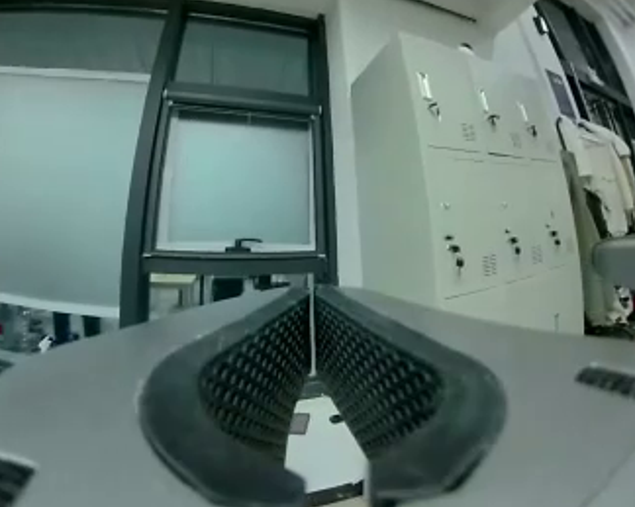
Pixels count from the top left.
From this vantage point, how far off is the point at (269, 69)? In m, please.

1.557

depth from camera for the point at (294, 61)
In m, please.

1.617

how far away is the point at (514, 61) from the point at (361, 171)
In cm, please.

194.6

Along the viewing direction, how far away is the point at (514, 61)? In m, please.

1.798

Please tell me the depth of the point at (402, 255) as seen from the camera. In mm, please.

942

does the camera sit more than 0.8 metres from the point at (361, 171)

yes

